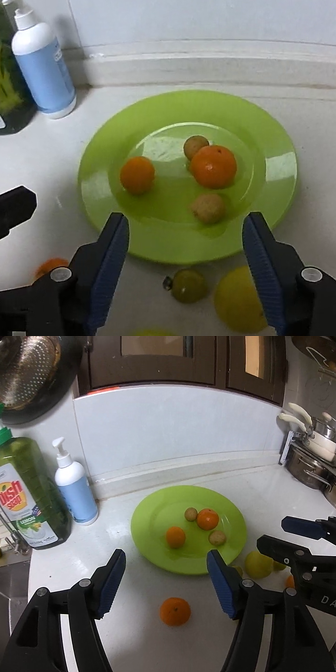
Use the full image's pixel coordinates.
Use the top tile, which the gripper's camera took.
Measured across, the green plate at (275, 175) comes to 0.21 m.
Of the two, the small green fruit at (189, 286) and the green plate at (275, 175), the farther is the green plate.
